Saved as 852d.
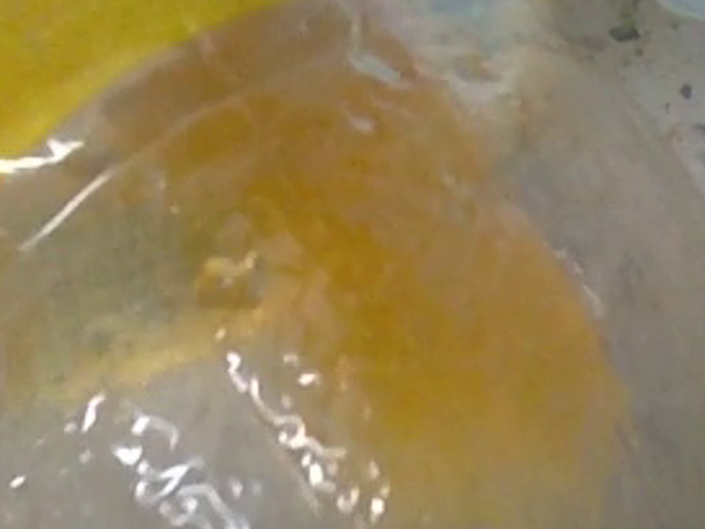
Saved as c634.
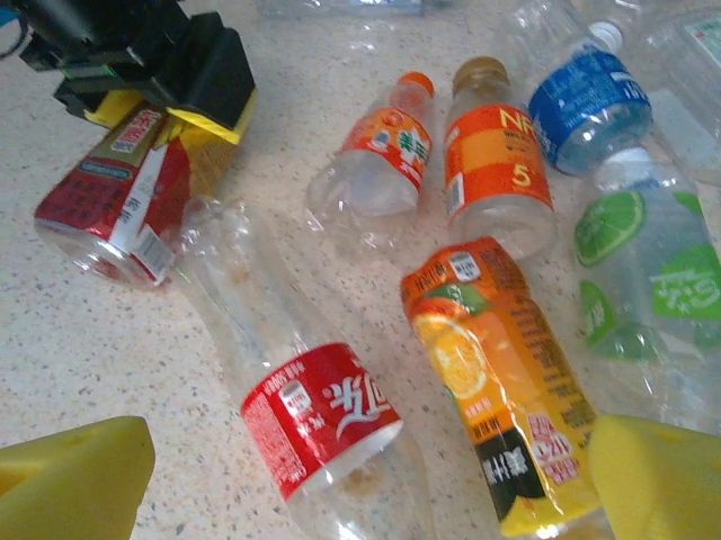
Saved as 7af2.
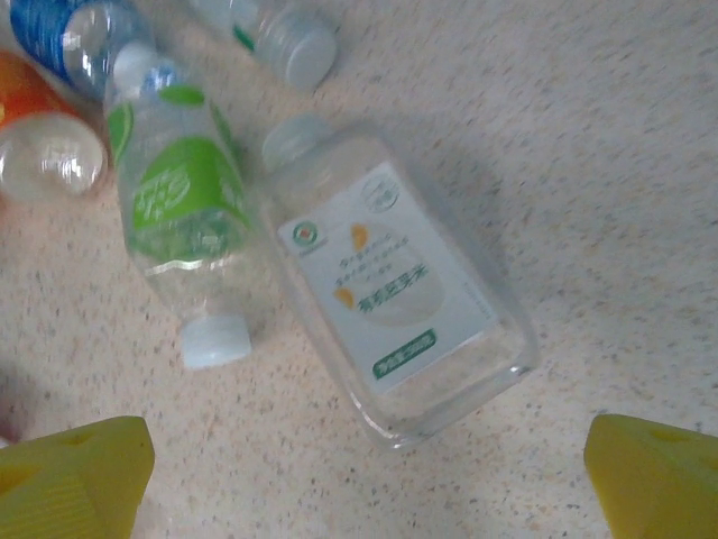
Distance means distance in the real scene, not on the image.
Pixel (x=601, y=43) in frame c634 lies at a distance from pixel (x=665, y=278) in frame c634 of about 17 centimeters.
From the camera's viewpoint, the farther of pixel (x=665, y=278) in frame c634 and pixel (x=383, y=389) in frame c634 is pixel (x=383, y=389) in frame c634.
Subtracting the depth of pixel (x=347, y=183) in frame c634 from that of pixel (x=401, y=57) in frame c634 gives 14 centimeters.
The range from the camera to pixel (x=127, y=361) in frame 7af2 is 25 centimeters.
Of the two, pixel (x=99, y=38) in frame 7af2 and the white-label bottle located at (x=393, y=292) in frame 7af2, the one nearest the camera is the white-label bottle located at (x=393, y=292) in frame 7af2.
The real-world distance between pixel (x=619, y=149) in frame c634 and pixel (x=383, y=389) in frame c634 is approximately 20 centimeters.
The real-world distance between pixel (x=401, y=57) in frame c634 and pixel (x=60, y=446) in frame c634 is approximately 38 centimeters.
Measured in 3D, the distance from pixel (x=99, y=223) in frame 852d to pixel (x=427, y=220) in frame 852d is 2 centimeters.
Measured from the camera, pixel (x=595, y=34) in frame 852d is 12 centimeters away.
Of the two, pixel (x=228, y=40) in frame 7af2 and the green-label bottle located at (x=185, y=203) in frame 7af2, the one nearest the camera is the green-label bottle located at (x=185, y=203) in frame 7af2.
